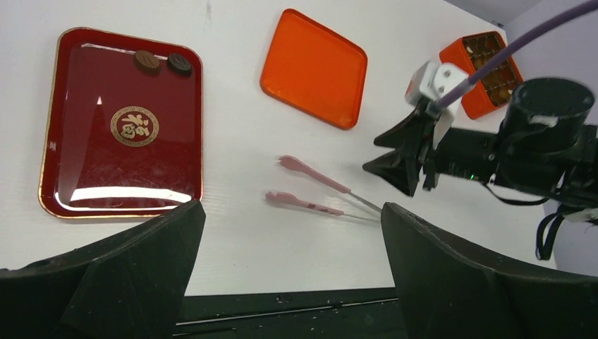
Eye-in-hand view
**Question:** how far from the chocolate seen at (177, 63) are the gripper tips right now
Use cm. Write numbers in words.
**Answer:** thirty-six centimetres

**Question:** how far from the red tray seen at (121, 162) are the gripper tips right now
Use cm. Write numbers in words.
**Answer:** thirty-two centimetres

**Question:** how far from the gold emblem are the gripper tips right now
Use cm. Write numbers in words.
**Answer:** thirty-three centimetres

